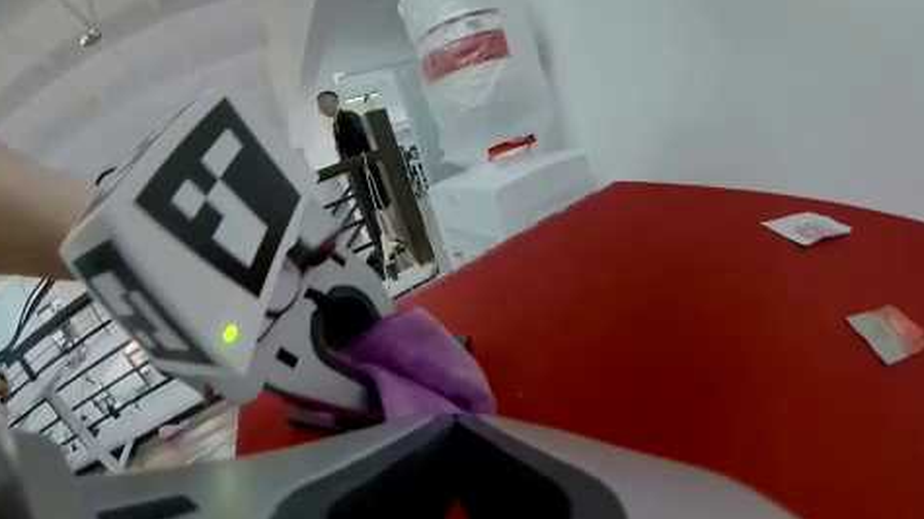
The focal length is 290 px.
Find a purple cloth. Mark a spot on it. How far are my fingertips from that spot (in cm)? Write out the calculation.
Where the fingertips would meet: pixel (431, 407), depth: about 10.7 cm
Purple cloth: pixel (420, 367), depth: about 17.0 cm
Forward = object depth - fingertip depth = 17.0 - 10.7 = 6.3 cm
Right of the fingertips: about -1.1 cm
Down from the fingertips: about 0.6 cm
Distance = sqrt(forward^2 + right^2 + down^2) = sqrt(6.3^2 + (-1.1)^2 + 0.6^2) = 6.4 cm
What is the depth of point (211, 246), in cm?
7.7
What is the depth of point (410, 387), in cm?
16.5
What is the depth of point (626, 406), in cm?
17.5
